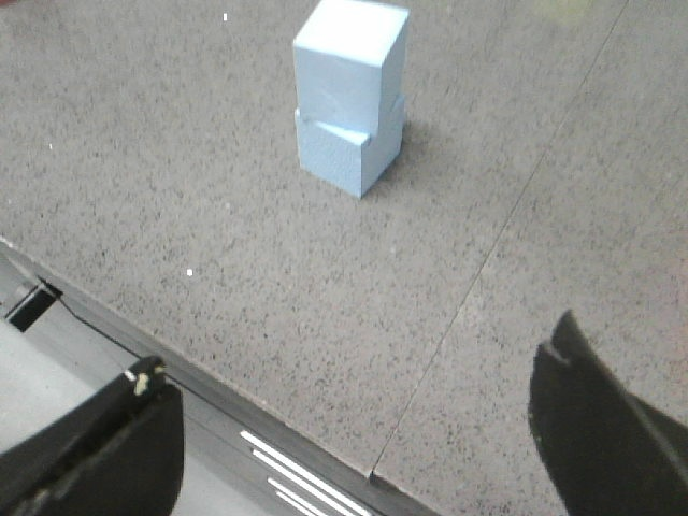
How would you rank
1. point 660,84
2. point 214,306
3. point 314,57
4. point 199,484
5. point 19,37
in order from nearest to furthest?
point 314,57 → point 214,306 → point 660,84 → point 19,37 → point 199,484

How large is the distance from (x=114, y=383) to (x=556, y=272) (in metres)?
0.341

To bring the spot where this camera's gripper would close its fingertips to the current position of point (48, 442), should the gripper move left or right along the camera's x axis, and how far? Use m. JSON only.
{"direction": "left", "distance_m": 0.047}

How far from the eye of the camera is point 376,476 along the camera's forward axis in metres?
0.306

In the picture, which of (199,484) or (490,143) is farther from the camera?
(199,484)

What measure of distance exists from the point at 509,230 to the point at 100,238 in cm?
30.6

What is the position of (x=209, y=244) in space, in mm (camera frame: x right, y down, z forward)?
(-98, -1, 393)

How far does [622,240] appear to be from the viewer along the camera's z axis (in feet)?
1.294

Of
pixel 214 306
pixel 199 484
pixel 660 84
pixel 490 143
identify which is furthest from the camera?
pixel 199 484

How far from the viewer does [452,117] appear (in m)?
0.468

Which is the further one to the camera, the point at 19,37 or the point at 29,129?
the point at 19,37

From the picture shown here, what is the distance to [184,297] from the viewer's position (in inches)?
14.50

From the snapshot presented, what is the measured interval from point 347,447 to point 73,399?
1137mm

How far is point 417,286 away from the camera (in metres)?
0.373

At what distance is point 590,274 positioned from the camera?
14.88 inches

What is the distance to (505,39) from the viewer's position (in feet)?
1.737

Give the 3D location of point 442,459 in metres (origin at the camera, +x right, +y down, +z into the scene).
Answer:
(0.059, 0.124, 0.308)

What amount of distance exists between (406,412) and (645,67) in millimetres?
409

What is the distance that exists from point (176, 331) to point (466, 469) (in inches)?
7.89

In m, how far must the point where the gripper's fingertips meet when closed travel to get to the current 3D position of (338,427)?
0.217

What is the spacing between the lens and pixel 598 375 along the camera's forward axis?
0.316 ft

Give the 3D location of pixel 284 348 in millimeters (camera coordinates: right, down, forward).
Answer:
(-37, 68, 347)

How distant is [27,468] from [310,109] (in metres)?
0.327

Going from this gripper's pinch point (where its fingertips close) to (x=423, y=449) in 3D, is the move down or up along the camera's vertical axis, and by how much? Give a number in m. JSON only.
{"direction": "down", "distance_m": 0.088}

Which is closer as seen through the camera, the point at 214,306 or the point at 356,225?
the point at 214,306

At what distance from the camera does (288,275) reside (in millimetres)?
378

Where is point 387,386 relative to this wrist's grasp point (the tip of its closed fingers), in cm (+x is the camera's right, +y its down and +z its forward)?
(2.6, 5.7, 21.6)
